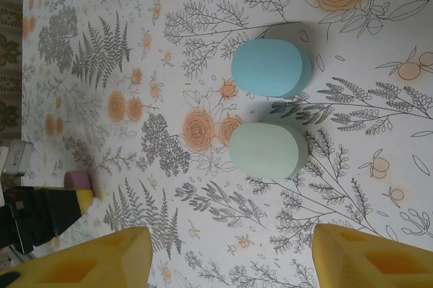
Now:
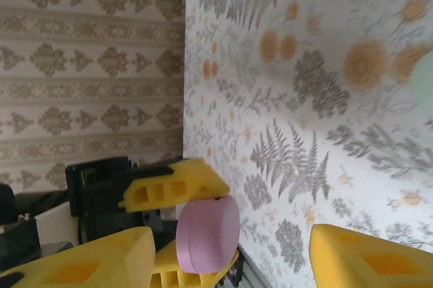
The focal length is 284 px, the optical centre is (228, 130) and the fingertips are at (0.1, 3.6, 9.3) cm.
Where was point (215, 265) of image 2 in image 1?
out of view
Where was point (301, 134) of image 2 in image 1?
[152, 193]
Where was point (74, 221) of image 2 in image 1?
out of view
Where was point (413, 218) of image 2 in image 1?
[246, 260]
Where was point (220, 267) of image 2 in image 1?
out of view
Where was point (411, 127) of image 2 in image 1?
[236, 183]
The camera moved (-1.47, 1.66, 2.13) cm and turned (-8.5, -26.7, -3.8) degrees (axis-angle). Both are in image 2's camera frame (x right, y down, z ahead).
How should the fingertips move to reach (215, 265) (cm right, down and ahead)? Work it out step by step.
Match in image 1: out of view, so can't triangulate
Estimated depth ≈ 15.7 cm
Right of the camera = (x − centre x) × depth ÷ focal length = (215 − 228) × 15.7 ÷ 284 = -0.7 cm
Down from the camera = (y − centre y) × depth ÷ focal length = (265 − 130) × 15.7 ÷ 284 = 7.5 cm
Offset = (right, down, depth) − fingertips = (-0.7, 7.5, 15.7) − (0.1, 3.6, 9.3) = (-0.8, 3.9, 6.4) cm
Between the fingers? no
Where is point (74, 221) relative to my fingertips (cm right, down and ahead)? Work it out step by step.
Match in image 1: out of view, so can't triangulate
Estimated depth ≈ 18.3 cm
Right of the camera = (x − centre x) × depth ÷ focal length = (74 − 228) × 18.3 ÷ 284 = -9.9 cm
Down from the camera = (y − centre y) × depth ÷ focal length = (221 − 130) × 18.3 ÷ 284 = 5.9 cm
Offset = (right, down, depth) − fingertips = (-9.9, 5.9, 18.3) − (0.1, 3.6, 9.3) = (-10.0, 2.3, 9.0) cm
Between the fingers? no
